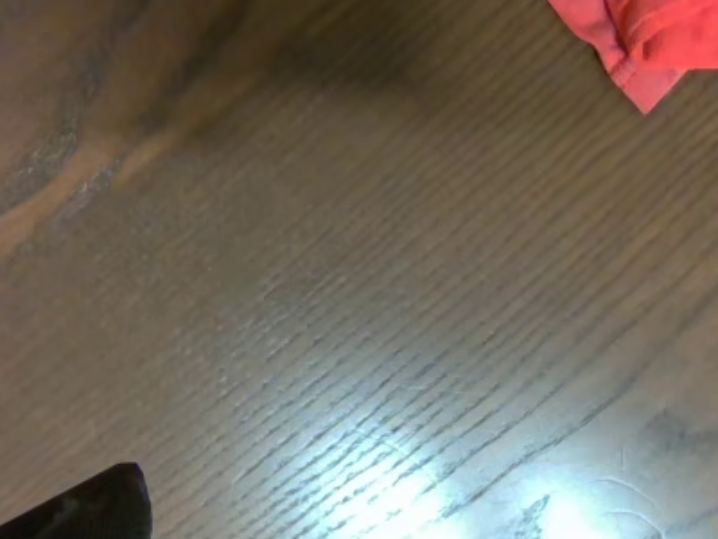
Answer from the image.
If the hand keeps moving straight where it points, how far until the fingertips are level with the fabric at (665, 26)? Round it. 0.13 metres
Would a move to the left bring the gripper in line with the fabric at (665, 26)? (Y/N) N
